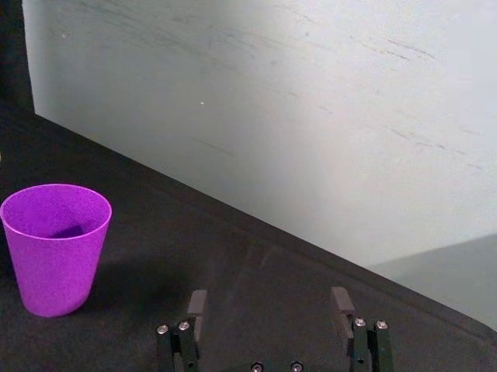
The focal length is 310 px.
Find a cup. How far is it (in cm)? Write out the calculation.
Location: (56, 224)
Opposite edges: (48, 184), (80, 305)
Apparent size = √((80 - 48)² + (305 - 184)²) = 125 px
Real size ≈ 9.5 cm
Depth = focal length × real size / apparent size = 310 × 9.5 / 125 = 23.6 cm
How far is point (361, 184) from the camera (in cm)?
67.3
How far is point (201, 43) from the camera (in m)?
0.672
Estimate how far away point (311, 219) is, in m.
0.740
